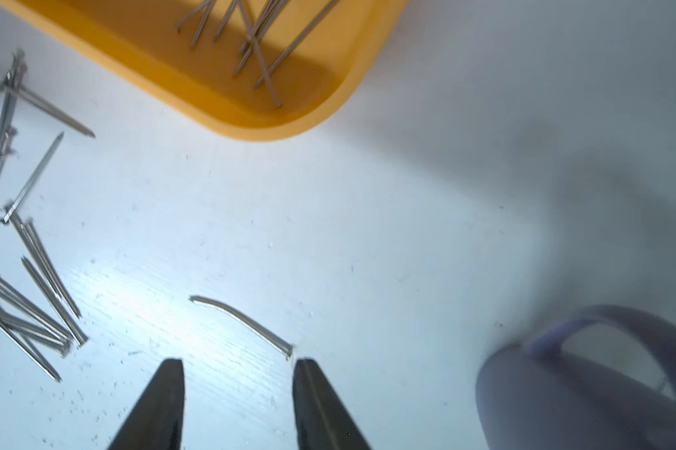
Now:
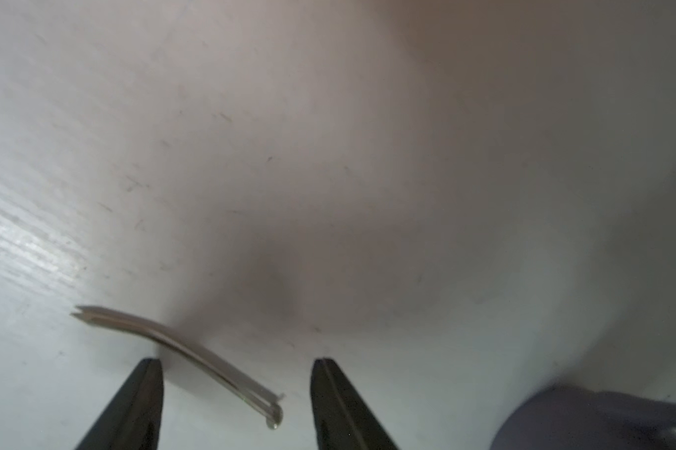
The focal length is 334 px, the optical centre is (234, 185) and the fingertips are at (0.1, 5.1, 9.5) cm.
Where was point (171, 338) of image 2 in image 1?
[231, 310]
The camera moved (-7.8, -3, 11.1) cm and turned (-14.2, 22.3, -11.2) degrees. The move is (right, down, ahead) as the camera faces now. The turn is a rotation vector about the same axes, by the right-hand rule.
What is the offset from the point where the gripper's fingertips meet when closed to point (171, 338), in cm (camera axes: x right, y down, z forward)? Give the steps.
Same point in image 1: (231, 310)
Lens distortion: small
Corrected for the turn = (231, 310) rotated by (14.2, -22.3, 11.2) degrees = (80, 213)
Shift in y = 213 - 338 = -125 px
Pixels from centre = 213 - 185 = 28 px
Depth = (focal length * move down - pixels from centre * move ahead) / shift = (334 * (-3) - 28 * 11.1) / (-125) = (-1002 - 310.8) / (-125) = -1312.8 / (-125) = 10.5 cm
Right of the camera ≈ -2.0 cm
Down from the camera ≈ 4.5 cm
From the fingertips = (right, down, depth) - fingertips = (-2.0, 4.5, 10.5) - (0.1, 5.1, 9.5) = (-2.1, -0.6, 1.0) cm
Would the fingertips close on that exact spot? maybe
